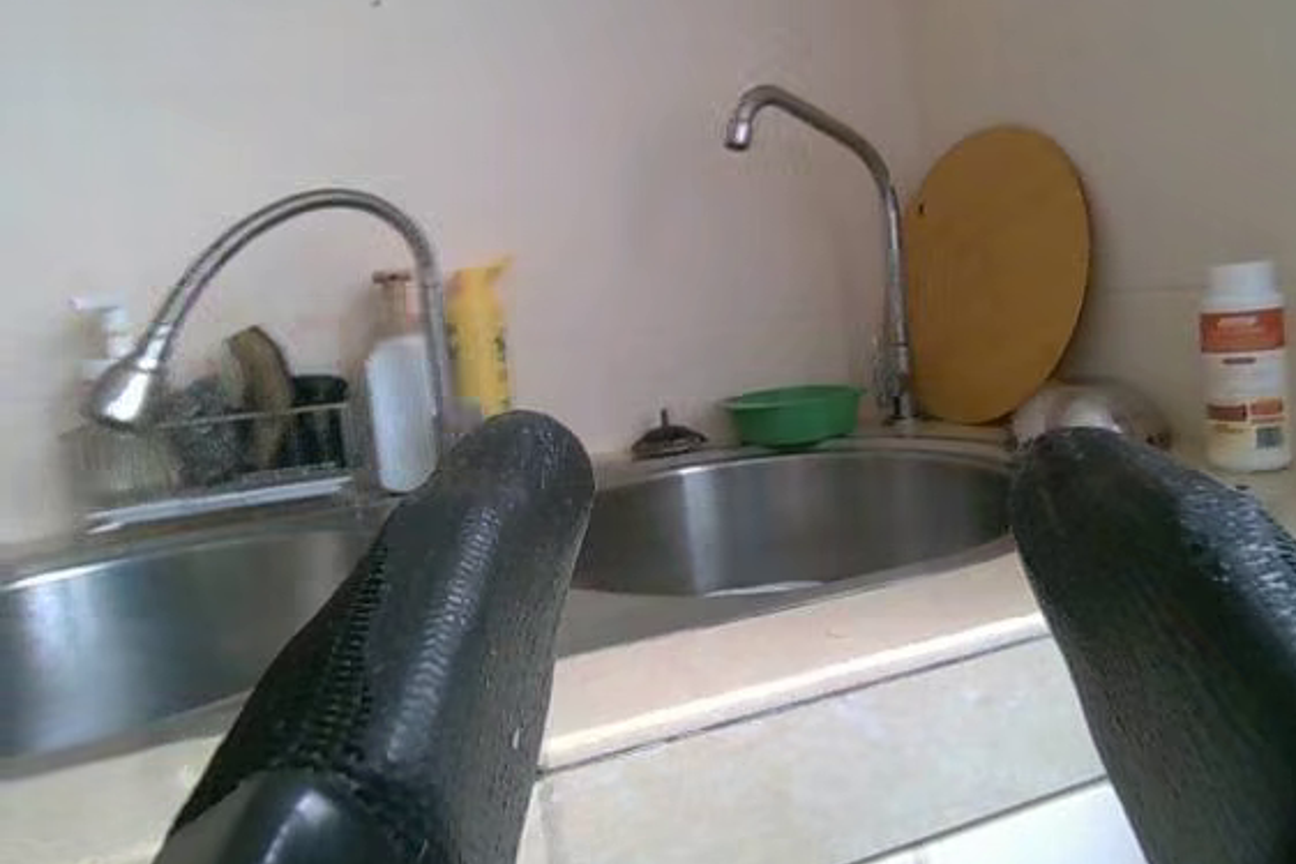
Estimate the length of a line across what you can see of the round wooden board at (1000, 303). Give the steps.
Real size: about 27.8 cm
Opposite edges: (991, 130), (1007, 413)
Size in pixels = sqrt((1007 - 991)^2 + (413 - 130)^2) = 283 px
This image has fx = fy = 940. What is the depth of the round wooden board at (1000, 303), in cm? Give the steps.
Depth = focal length * real size / size in pixels = 940 * 27.8 / 283 = 92.3 cm
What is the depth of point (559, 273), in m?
0.912
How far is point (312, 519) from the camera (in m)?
0.758
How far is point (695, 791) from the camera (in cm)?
34.9
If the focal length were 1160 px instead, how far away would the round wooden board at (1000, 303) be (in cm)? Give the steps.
Depth = focal length * real size / size in pixels = 1160 * 27.8 / 283 = 114.0 cm
